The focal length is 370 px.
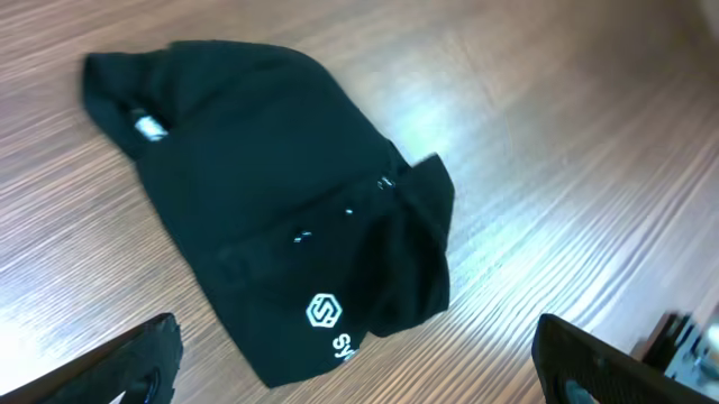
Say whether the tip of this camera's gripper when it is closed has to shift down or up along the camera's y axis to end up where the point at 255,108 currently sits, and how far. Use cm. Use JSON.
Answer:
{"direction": "up", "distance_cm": 9.3}

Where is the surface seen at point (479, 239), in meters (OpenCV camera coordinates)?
(0.117, 0.036, 0.359)

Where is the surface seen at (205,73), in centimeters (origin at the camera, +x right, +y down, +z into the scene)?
(-9.8, -8.2, 22.8)

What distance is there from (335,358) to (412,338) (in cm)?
10.4

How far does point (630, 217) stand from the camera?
451 mm

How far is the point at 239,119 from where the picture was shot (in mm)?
223

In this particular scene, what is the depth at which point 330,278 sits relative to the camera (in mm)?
238

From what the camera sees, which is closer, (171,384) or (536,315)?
(171,384)

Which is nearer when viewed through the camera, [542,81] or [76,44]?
[76,44]

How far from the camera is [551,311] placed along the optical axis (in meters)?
0.384

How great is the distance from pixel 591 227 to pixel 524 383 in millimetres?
195

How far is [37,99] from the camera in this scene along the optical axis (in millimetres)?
236

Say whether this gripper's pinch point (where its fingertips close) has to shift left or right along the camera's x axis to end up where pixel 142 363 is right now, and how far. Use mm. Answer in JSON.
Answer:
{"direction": "left", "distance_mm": 47}

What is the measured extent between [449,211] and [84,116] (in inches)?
10.52

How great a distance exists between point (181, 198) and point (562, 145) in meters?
0.400

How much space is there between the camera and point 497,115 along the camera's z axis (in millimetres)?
385

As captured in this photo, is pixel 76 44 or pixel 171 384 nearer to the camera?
pixel 171 384

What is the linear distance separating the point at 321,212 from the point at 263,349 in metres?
0.095

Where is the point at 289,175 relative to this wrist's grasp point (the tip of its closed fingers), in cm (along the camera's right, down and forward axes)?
(-4.3, -5.1, 13.4)

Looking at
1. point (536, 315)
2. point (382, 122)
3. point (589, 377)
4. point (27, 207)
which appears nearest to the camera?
point (589, 377)

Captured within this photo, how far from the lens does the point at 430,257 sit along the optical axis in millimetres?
261

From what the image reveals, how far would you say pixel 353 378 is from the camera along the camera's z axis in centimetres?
29.7

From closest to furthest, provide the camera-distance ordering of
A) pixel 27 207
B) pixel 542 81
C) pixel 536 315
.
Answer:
pixel 27 207 → pixel 536 315 → pixel 542 81

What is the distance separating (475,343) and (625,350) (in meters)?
0.218

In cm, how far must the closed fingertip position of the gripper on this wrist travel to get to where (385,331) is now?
17.2

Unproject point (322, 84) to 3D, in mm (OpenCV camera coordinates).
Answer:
(-26, -82, 253)

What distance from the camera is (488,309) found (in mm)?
354
